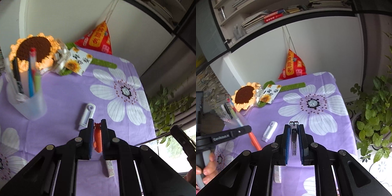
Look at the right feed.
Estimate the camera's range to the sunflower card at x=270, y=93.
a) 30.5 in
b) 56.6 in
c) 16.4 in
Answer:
c)
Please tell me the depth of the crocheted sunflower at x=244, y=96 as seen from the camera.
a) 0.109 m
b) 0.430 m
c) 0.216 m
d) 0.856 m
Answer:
b)
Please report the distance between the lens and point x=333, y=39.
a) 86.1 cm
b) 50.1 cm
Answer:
b)
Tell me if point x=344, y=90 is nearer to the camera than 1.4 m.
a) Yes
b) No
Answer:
a)
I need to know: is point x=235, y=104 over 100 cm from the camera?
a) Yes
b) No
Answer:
b)
